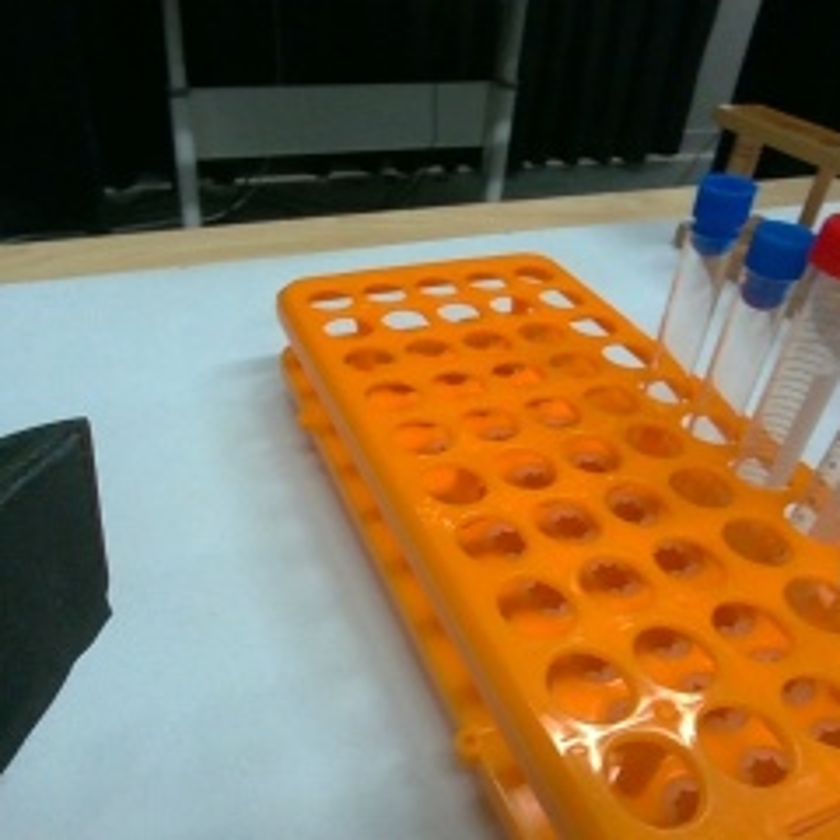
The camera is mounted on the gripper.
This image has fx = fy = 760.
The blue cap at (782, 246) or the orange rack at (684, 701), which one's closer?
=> Should be the orange rack.
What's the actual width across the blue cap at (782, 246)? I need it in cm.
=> Close to 1.4 cm.
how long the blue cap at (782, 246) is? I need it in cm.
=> 2.1 cm or so.
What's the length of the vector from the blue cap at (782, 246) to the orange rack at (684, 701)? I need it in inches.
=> That's roughly 4.5 in.
